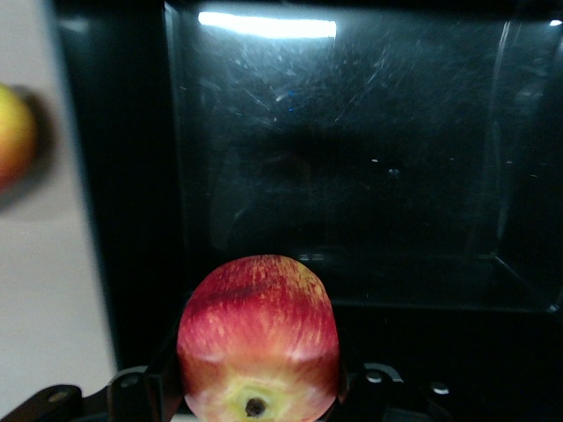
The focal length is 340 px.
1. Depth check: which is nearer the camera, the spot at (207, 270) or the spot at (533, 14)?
spot at (533, 14)
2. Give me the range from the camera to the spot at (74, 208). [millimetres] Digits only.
251
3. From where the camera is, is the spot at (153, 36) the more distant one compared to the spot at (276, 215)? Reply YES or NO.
NO
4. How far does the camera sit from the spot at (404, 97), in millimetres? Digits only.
215
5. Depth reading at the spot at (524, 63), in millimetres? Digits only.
205
